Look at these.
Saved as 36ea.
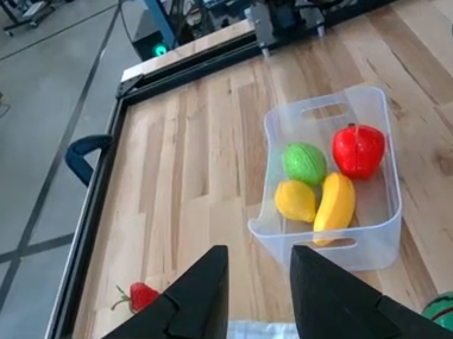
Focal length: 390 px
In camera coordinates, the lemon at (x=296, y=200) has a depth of 409 mm.
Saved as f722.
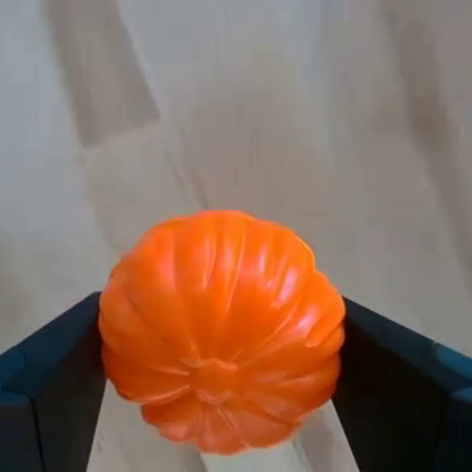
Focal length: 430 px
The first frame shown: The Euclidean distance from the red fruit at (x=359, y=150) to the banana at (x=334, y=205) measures 62 mm.
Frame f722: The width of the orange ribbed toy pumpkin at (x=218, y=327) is 47 mm.
